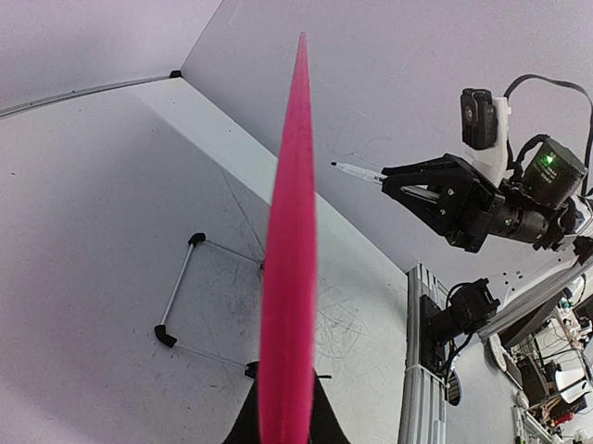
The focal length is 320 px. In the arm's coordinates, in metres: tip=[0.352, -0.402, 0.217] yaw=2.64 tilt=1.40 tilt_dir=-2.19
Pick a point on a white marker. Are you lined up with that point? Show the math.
White marker: pixel (367, 175)
Spot straight below the gripper: (144, 440)
Offset right in the picture ≈ 0.084 m
Offset up in the picture ≈ 0.207 m
Picture right, in the arm's axes = (cos(yaw), sin(yaw)) = (cos(2.64), sin(2.64)) = (-0.877, 0.481)
Picture up, in the arm's axes = (-sin(yaw), cos(yaw)) = (-0.481, -0.877)
Move = offset right × picture right + offset up × picture up = 0.084 × (-0.877, 0.481) + 0.207 × (-0.481, -0.877) = (-0.173, -0.141) m
New position = tip + move = (0.352, -0.402) + (-0.173, -0.141) = (0.179, -0.543) m
Distance to move = √((-0.173)² + (-0.141)²) = 0.223 m
Lined up (within 0.02 m)? 0.223 ≥ 0.02, so no
